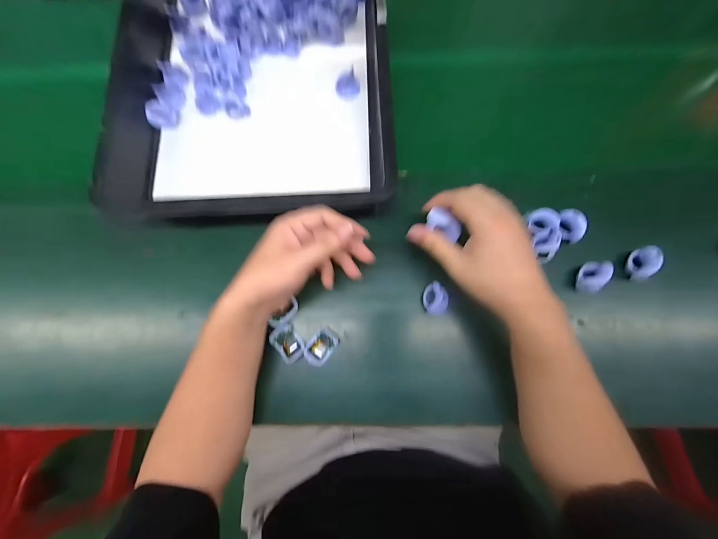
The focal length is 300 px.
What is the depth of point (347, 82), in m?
0.431
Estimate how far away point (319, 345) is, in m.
0.369
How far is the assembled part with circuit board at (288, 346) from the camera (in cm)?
37.8
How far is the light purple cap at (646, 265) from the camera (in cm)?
37.4
